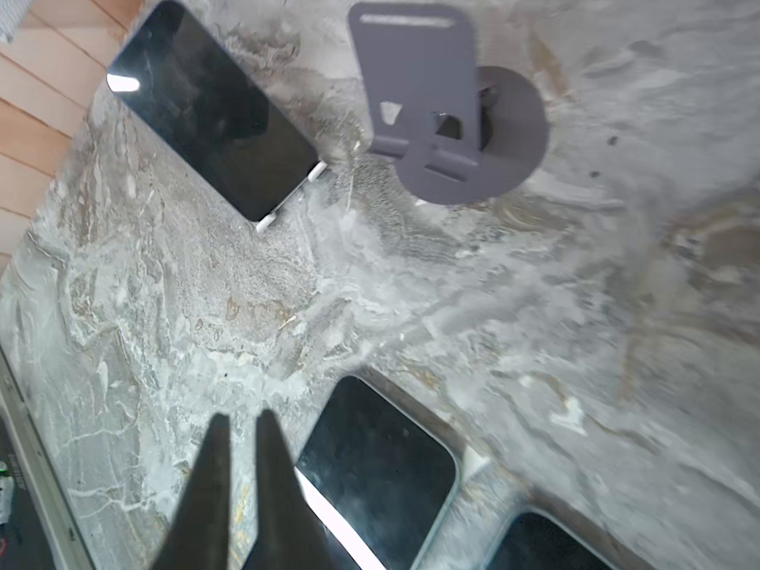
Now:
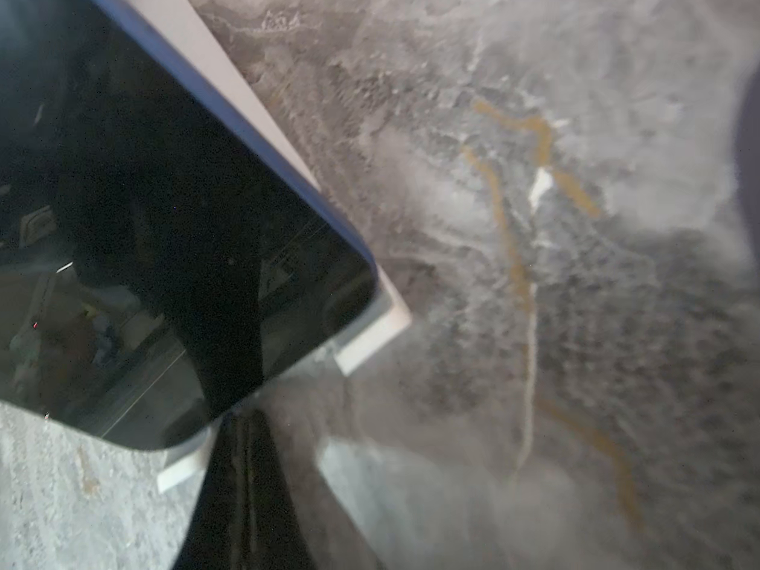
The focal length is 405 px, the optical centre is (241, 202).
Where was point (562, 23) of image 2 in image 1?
[366, 106]
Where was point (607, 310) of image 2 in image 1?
[367, 171]
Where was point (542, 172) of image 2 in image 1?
[358, 142]
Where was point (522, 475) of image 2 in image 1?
[347, 213]
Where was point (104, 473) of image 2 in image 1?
[222, 258]
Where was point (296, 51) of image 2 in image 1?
[300, 113]
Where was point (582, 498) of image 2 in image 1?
[358, 214]
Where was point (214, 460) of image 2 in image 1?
on the gripper
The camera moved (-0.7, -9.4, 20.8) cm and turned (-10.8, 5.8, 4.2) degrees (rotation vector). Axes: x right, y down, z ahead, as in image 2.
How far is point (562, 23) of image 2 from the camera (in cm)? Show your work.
In image 1: (366, 106)
Lens distortion: small, but non-square pixels can throw off triangulation
Depth by eye ~ 7.7 cm
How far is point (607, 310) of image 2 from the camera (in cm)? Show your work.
In image 1: (367, 171)
Lens distortion: small
With the camera's turn undone = (367, 171) rotated by (10.8, -5.8, -4.2) degrees = (321, 86)
Shift in x = 321 - 607 = -286 px
Pixels from centre = 321 - 241 = 80 px
Depth = (focal length * move right - pixels from centre * move ahead) / shift = (405 * (-0.7) - 80 * 20.8) / (-286) = (-283.5 - 1664) / (-286) = -1947.5 / (-286) = 6.8 cm
